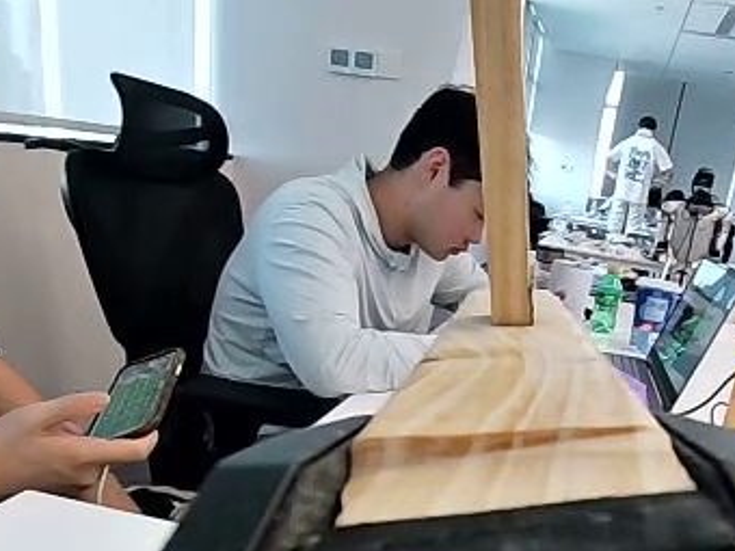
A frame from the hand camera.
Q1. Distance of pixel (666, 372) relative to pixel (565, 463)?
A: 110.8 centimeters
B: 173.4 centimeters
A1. A

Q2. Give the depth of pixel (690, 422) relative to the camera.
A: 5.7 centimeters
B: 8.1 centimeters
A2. B

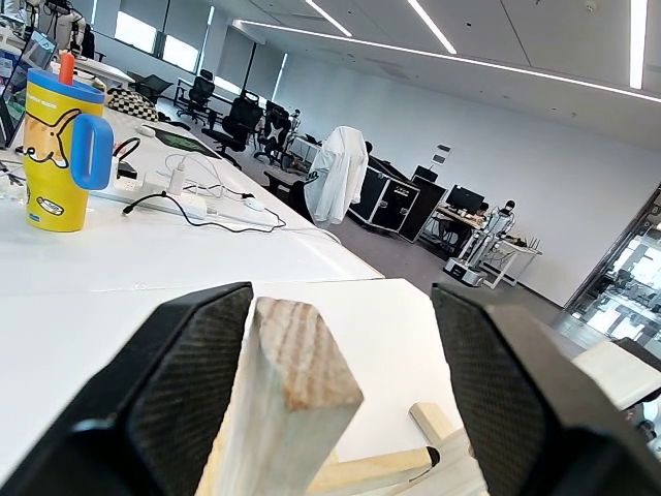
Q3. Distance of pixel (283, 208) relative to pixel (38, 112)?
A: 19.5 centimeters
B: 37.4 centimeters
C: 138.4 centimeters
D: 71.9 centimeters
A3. D

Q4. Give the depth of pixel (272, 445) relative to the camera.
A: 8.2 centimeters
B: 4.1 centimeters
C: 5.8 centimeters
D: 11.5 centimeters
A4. A

